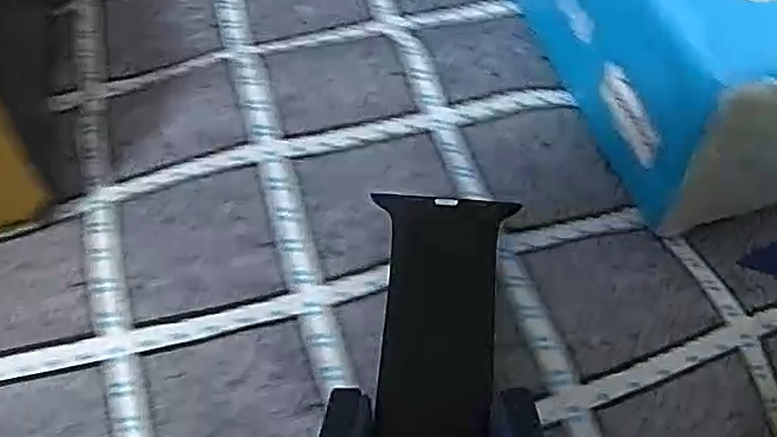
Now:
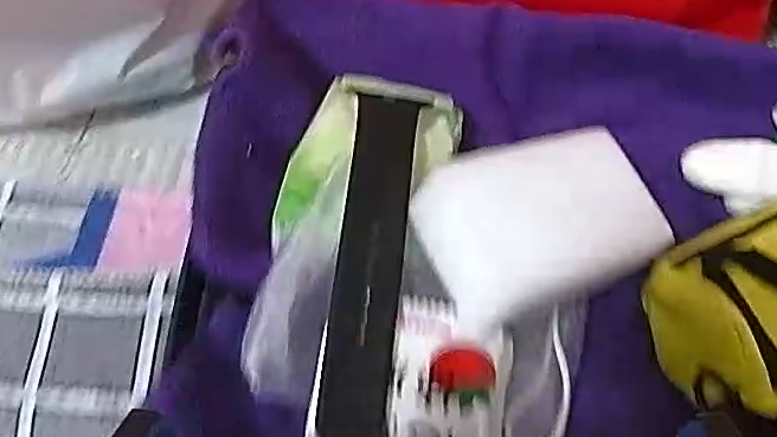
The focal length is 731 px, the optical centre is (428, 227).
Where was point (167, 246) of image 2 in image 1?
out of view
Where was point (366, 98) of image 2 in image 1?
out of view
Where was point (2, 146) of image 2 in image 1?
out of view
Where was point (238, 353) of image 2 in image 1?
out of view
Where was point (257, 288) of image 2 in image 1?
out of view
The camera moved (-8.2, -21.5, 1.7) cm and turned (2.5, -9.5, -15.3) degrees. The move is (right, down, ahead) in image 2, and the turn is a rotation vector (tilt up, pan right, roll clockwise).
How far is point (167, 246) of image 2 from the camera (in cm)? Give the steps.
In image 1: out of view, so can't triangulate
Depth by eye ≈ 26.7 cm
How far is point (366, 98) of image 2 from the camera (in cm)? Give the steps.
In image 1: out of view, so can't triangulate
Depth by eye ≈ 26.9 cm
